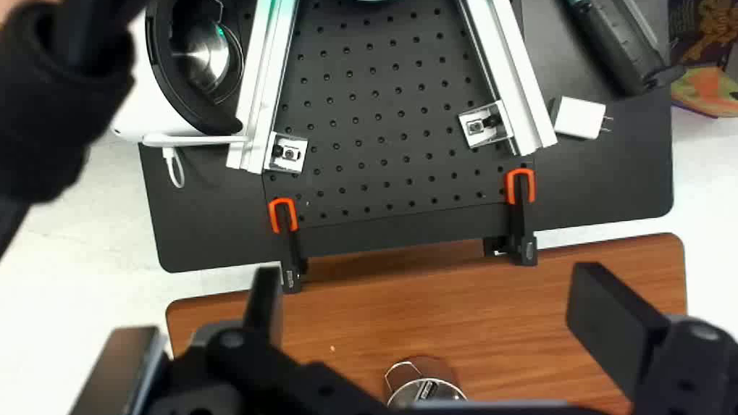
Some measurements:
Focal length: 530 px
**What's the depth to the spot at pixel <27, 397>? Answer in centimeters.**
140.9 cm.

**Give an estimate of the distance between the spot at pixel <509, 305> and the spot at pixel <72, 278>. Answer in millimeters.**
My estimate is 1216 mm.

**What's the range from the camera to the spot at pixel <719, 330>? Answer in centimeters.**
Maybe 12.7 cm.

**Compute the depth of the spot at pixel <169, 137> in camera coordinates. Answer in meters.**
0.548 m or so.

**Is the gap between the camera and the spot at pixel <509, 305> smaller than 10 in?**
no

